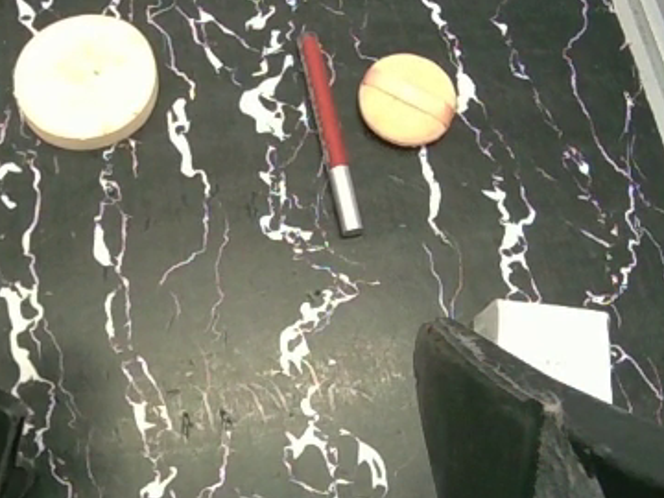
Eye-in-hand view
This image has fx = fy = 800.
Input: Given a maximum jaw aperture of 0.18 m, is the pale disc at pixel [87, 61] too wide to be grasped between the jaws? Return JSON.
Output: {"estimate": false}
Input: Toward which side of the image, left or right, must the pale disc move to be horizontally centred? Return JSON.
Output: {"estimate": "right"}
